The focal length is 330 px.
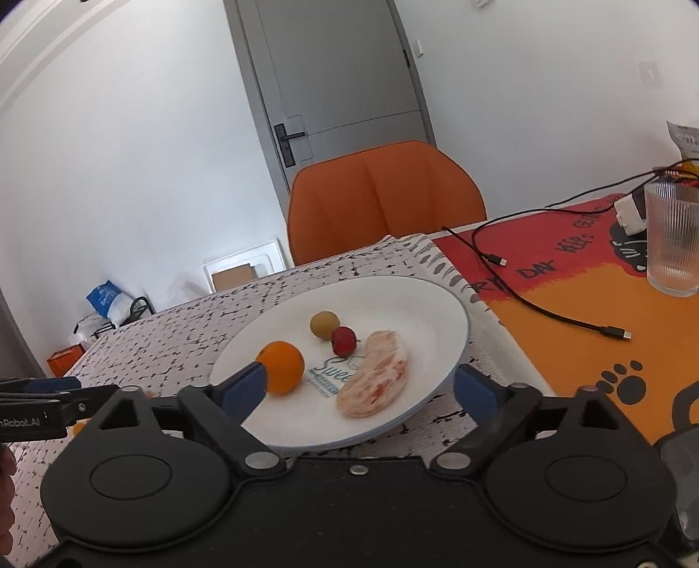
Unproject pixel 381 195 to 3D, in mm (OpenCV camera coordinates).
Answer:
(56, -233, 785)

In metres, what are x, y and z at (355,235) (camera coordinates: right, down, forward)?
(-0.006, -0.125, 0.760)

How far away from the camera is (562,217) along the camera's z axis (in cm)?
45.7

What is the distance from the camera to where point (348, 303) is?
1.040 feet

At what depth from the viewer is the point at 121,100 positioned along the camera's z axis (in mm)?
1257

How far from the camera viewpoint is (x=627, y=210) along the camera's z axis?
0.326 metres

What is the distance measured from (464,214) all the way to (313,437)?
0.663 meters

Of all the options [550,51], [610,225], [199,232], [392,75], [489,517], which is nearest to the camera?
[489,517]

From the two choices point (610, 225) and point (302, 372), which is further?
point (610, 225)

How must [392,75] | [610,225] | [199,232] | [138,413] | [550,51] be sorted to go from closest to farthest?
[138,413] → [610,225] → [550,51] → [392,75] → [199,232]

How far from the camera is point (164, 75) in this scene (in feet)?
4.144

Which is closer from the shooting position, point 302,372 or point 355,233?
point 302,372

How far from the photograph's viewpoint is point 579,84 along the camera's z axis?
513 millimetres

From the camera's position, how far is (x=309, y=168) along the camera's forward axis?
0.754m

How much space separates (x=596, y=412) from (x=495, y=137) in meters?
1.191

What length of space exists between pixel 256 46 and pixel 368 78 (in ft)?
2.039

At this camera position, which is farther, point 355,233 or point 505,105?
point 505,105

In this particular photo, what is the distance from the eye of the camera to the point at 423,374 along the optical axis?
21.5cm

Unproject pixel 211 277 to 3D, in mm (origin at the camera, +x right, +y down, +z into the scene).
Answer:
(-825, -64, 1701)

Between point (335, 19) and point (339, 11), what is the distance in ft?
0.188

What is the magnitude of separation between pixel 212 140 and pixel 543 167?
1529 mm

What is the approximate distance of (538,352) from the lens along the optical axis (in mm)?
223

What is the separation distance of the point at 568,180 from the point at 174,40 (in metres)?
1.975
